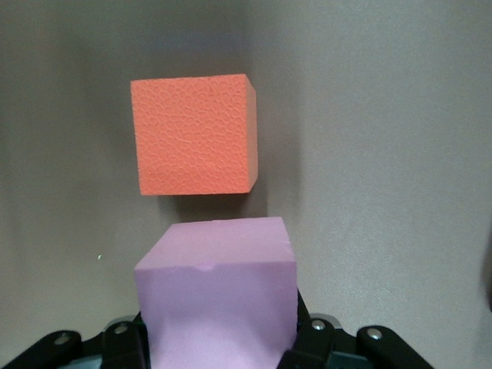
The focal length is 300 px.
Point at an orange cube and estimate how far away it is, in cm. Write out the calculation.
Location: (194, 134)
Edge pixels: (192, 77), (199, 194)
Apparent size = sqrt((199 - 192)^2 + (194 - 77)^2) = 117 px
Real size: about 5.9 cm
Distance from the camera = focal length * real size / apparent size = 300 * 5.9 / 117 = 15.1 cm
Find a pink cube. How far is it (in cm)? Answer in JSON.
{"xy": [219, 289], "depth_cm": 10.6}
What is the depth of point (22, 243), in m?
0.24
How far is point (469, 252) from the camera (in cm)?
20.2
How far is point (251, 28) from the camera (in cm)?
19.6
